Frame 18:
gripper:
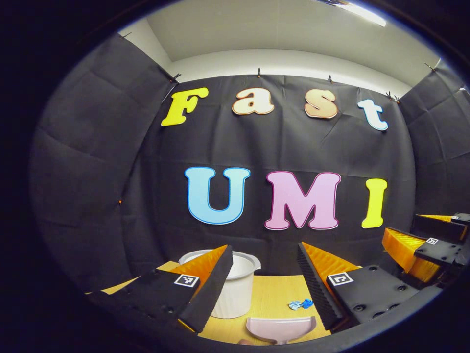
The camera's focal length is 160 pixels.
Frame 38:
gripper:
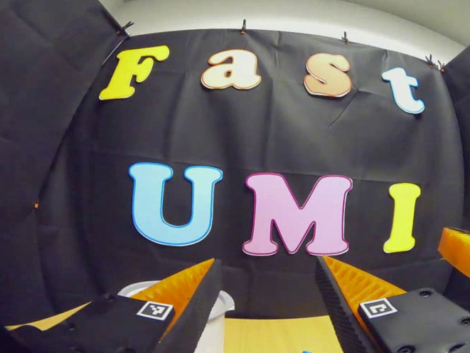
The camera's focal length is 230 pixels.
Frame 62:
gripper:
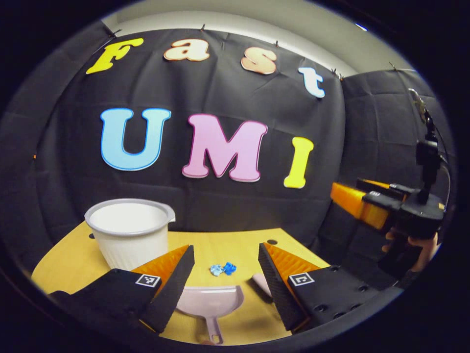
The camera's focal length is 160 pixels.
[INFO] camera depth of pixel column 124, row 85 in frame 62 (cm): 42
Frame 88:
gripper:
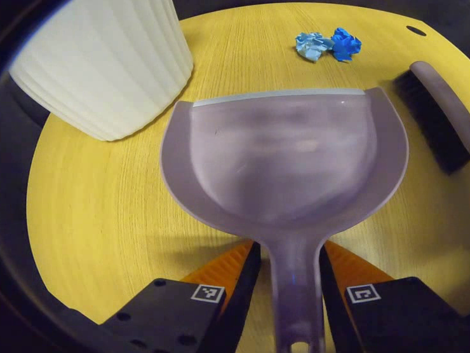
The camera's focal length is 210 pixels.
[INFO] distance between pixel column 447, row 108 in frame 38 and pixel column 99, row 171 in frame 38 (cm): 144
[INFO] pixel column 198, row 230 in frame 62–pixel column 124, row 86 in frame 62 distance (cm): 80
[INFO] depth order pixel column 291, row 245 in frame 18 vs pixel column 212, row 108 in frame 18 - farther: pixel column 212, row 108 in frame 18
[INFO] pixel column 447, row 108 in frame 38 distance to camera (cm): 62
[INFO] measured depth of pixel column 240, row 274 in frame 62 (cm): 40
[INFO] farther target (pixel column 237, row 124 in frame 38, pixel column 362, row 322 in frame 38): pixel column 237, row 124 in frame 38
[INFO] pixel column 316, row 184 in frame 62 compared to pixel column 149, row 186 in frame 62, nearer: pixel column 149, row 186 in frame 62
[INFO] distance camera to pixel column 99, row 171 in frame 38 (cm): 71
